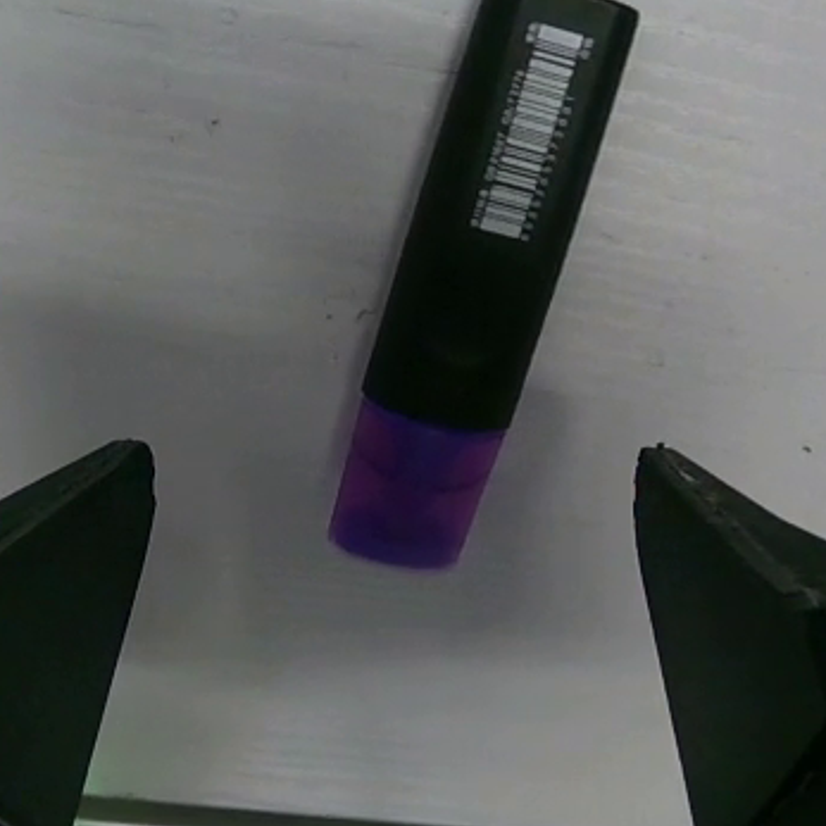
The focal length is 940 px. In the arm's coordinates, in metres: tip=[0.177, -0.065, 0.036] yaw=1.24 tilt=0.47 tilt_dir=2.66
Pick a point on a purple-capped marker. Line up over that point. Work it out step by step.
Purple-capped marker: pixel (539, 79)
Going straight down, the gripper lands at: (386, 427)
Error right in the picture: about 0.024 m
Error up in the picture: about 0.057 m
Picture right, in the arm's axes = (cos(yaw), sin(yaw)) = (cos(1.24), sin(1.24)) = (0.325, 0.946)
Picture up, in the arm's axes = (-sin(yaw), cos(yaw)) = (-0.946, 0.325)
Move = error right * picture right + error up * picture up = 0.024 * (0.325, 0.946) + 0.057 * (-0.946, 0.325) = (-0.046, 0.041) m
Goal = tip + move = (0.177, -0.065) + (-0.046, 0.041) = (0.131, -0.024) m
Length of the move = sqrt((-0.046)^2 + 0.041^2) = 0.062 m
Lined up before the move (within 0.02 m)? 0.062 >= 0.02, so no
